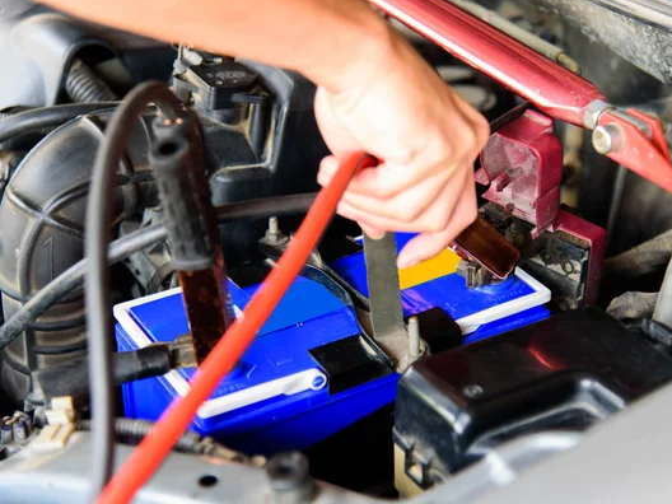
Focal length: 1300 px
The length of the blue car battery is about 231 mm.
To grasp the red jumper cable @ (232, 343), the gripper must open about 10 mm.
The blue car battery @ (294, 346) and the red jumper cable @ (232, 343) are 172 mm apart.
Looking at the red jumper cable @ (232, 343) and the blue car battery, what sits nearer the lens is the red jumper cable.
